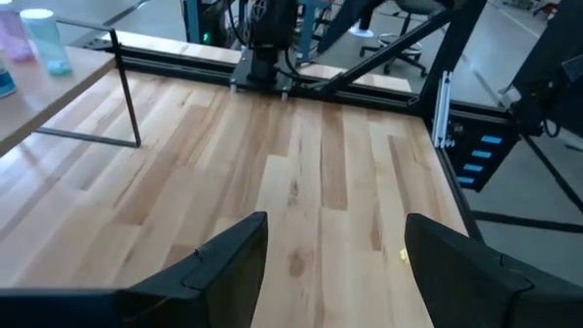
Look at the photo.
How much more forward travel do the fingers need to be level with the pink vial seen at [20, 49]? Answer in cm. around 27.6 cm
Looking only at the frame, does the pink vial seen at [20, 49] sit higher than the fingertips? yes
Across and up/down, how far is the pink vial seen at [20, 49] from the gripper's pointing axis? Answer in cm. 33.7 cm to the left, 6.6 cm up
